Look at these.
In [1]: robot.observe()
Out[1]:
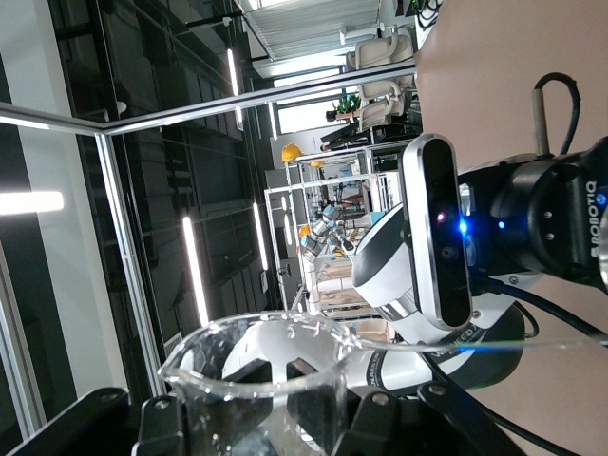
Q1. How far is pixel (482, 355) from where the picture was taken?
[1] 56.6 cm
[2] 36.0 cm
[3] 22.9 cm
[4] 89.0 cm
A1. 2

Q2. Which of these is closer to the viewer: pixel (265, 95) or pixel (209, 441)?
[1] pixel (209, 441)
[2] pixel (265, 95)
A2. 1

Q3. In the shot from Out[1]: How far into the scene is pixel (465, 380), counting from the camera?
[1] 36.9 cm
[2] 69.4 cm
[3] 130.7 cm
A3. 1

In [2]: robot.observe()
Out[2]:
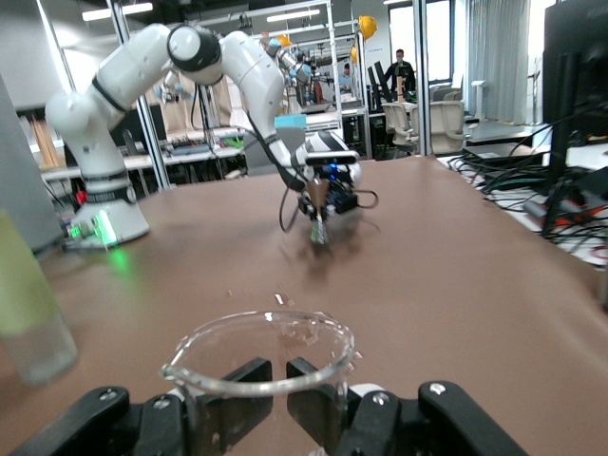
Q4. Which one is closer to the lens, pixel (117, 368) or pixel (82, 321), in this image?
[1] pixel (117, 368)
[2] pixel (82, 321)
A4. 1

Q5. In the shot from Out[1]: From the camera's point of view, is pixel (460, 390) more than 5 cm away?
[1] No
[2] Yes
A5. 2

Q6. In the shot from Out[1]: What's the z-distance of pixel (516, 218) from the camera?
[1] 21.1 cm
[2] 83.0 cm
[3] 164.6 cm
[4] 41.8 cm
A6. 1

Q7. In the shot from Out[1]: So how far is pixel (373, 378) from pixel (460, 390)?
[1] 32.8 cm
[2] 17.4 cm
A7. 1

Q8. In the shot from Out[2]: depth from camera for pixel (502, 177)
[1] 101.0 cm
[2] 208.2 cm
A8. 1

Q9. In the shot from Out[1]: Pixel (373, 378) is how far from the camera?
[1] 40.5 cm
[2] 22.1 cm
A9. 1

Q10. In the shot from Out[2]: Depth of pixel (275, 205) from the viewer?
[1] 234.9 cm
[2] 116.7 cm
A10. 2

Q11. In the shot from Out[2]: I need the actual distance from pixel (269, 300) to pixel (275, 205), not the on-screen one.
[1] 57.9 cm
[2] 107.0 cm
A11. 1

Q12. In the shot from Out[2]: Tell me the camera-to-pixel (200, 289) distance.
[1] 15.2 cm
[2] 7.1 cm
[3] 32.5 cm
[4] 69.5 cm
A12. 4

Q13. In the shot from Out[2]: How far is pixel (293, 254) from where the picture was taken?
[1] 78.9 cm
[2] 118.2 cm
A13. 1

